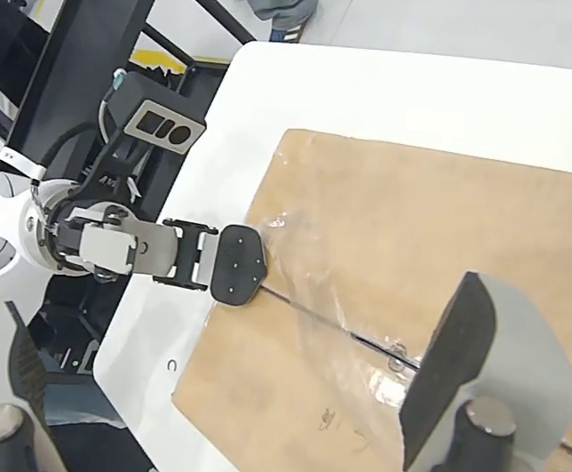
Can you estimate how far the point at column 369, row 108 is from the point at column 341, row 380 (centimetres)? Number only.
34.4
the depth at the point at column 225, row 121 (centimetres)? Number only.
66.1
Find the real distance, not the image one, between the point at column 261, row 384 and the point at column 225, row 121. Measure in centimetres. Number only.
46.7
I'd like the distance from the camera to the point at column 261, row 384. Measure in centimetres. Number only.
29.2
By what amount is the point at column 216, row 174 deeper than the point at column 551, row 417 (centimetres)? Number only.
56.2
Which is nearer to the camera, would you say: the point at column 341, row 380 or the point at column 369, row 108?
point at column 341, row 380
